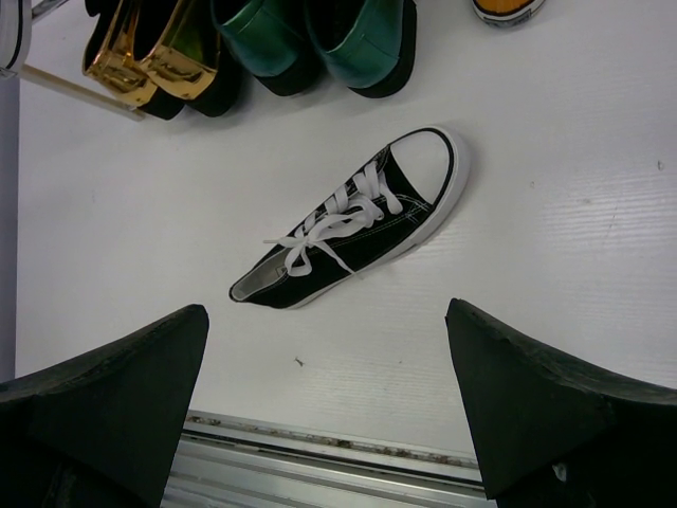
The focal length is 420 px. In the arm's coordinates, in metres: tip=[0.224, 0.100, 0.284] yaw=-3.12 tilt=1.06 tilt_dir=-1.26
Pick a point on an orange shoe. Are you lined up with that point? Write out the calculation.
Orange shoe: at (504, 16)
Where the gripper would land if it went straight down: (465, 307)
Gap right in the image ≈ 0.050 m
Gap up in the image ≈ 0.249 m
Image right, in the arm's axes = (cos(yaw), sin(yaw)) = (cos(-3.12), sin(-3.12)) = (-1.000, -0.022)
Image up, in the arm's axes = (-sin(yaw), cos(yaw)) = (0.022, -1.000)
Move = gap right × image right + gap up × image up = 0.050 × (-1.000, -0.022) + 0.249 × (0.022, -1.000) = (-0.045, -0.250) m
Target = tip + move = (0.224, 0.100) + (-0.045, -0.250) = (0.179, -0.150) m
Distance to move = √((-0.045)² + (-0.250)²) = 0.254 m
Lined up (within 0.02 m)? 0.254 ≥ 0.02, so no
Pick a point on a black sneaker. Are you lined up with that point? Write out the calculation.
Black sneaker: at (400, 196)
Where the gripper would land if it went straight down: (465, 307)
Gap right in the image ≈ -0.043 m
Gap up in the image ≈ 0.097 m
Image right, in the arm's axes = (cos(yaw), sin(yaw)) = (cos(-3.12), sin(-3.12)) = (-1.000, -0.022)
Image up, in the arm's axes = (-sin(yaw), cos(yaw)) = (0.022, -1.000)
Move = gap right × image right + gap up × image up = -0.043 × (-1.000, -0.022) + 0.097 × (0.022, -1.000) = (0.045, -0.096) m
Target = tip + move = (0.224, 0.100) + (0.045, -0.096) = (0.269, 0.004) m
Distance to move = √(0.045² + (-0.096)²) = 0.106 m
Lined up (within 0.02 m)? 0.106 ≥ 0.02, so no
